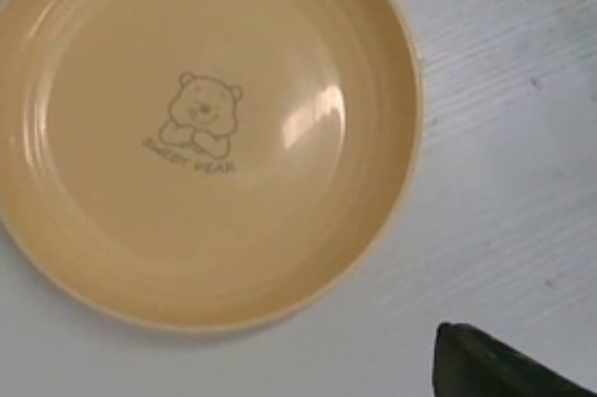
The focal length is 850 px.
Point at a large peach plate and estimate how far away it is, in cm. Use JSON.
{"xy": [196, 109], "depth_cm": 39.6}
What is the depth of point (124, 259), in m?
0.390
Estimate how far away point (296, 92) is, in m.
0.395
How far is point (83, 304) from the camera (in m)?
0.398
